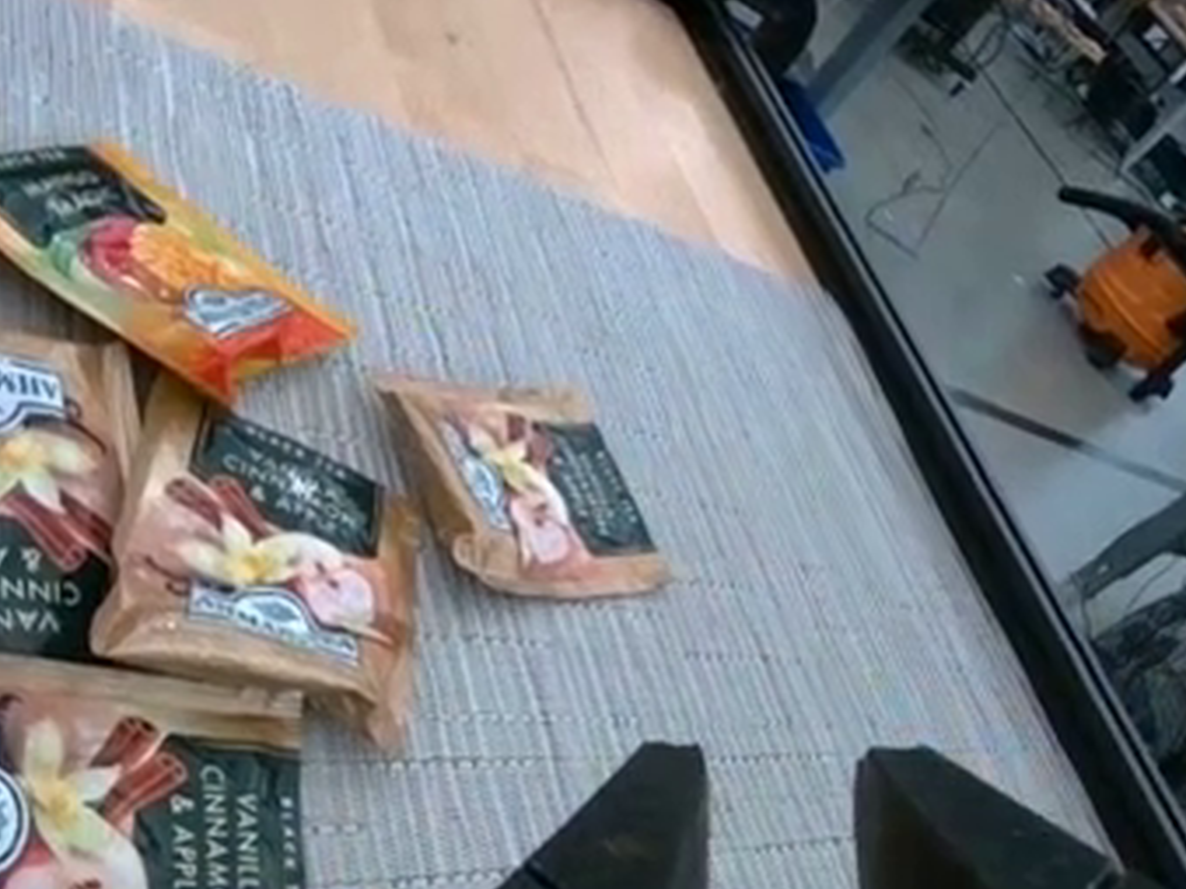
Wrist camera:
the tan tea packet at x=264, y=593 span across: 6.1cm
